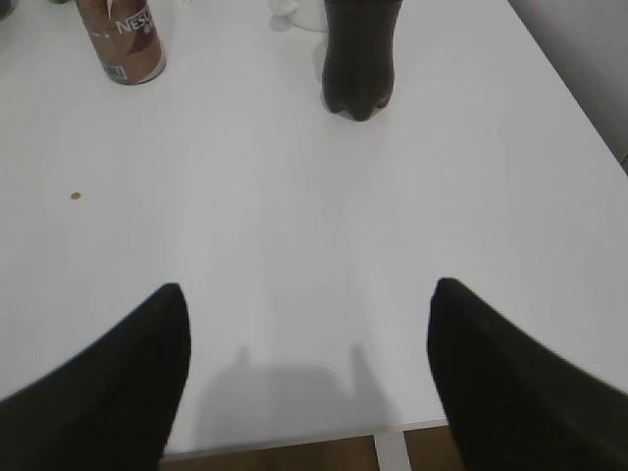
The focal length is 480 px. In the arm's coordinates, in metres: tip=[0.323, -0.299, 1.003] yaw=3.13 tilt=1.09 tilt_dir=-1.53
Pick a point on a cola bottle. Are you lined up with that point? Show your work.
Cola bottle: at (358, 73)
Spot straight below the gripper: (335, 466)
Offset right in the image ~ 0.032 m
Offset up in the image ~ 0.264 m
Image right, in the arm's axes = (cos(yaw), sin(yaw)) = (cos(3.13), sin(3.13)) = (-1.000, 0.012)
Image up, in the arm's axes = (-sin(yaw), cos(yaw)) = (-0.012, -1.000)
Move = offset right * image right + offset up * image up = 0.032 * (-1.000, 0.012) + 0.264 * (-0.012, -1.000) = (-0.035, -0.264) m
New position = tip + move = (0.323, -0.299) + (-0.035, -0.264) = (0.288, -0.563) m
Length of the move = sqrt((-0.035)**2 + (-0.264)**2) = 0.266 m
Lined up (within 0.02 m)? 0.266 >= 0.02, so no
